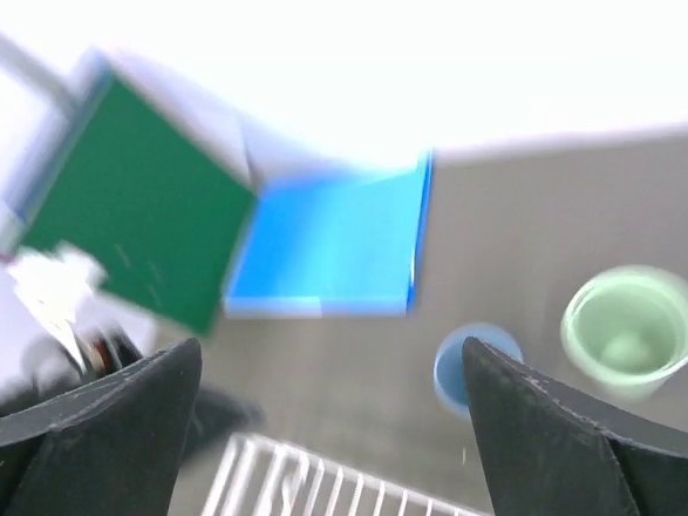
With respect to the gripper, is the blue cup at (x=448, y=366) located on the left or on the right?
Right

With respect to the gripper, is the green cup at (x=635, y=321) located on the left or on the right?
Right

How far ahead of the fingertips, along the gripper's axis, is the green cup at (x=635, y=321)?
6.3 inches

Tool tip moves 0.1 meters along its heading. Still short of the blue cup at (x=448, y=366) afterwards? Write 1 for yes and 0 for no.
1

